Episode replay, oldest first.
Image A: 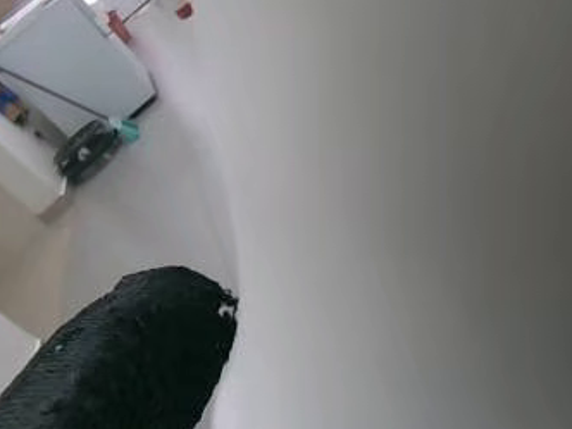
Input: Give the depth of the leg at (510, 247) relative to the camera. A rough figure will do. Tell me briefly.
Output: I'd estimate 53 millimetres.
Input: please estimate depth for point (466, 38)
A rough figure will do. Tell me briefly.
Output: It's about 75 millimetres away.
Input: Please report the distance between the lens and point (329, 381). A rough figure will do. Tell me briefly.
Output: The camera is 61 millimetres from point (329, 381).
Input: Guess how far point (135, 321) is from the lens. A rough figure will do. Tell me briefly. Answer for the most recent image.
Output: 84 millimetres.
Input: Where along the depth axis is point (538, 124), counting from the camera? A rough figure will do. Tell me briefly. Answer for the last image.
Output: Point (538, 124) sits about 74 millimetres away.
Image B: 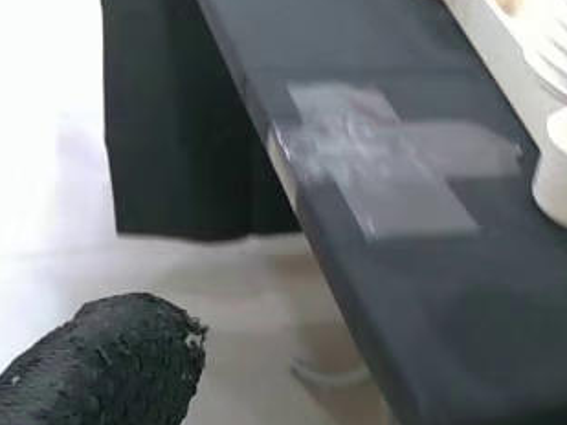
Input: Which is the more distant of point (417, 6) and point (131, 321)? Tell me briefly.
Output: Point (417, 6) is more distant.
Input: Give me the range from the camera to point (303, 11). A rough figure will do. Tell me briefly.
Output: Approximately 545 millimetres.
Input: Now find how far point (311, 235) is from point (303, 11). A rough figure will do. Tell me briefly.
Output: About 250 millimetres apart.
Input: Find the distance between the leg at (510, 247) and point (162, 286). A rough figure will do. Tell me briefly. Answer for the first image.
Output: Best guess: 52 millimetres.
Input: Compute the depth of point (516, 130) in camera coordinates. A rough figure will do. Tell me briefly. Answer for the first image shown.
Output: Point (516, 130) sits about 75 millimetres away.
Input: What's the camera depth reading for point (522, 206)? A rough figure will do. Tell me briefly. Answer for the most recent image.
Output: Somewhere near 354 millimetres.
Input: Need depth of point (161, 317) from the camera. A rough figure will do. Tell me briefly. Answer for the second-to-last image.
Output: Looks like 87 millimetres.
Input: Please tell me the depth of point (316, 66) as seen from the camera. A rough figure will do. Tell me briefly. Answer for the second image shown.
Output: Depth: 469 millimetres.
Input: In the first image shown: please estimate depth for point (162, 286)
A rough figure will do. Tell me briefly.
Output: Around 93 millimetres.
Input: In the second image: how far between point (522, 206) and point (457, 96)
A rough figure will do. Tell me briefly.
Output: Just about 120 millimetres.
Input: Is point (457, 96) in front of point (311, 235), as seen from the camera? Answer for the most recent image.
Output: no
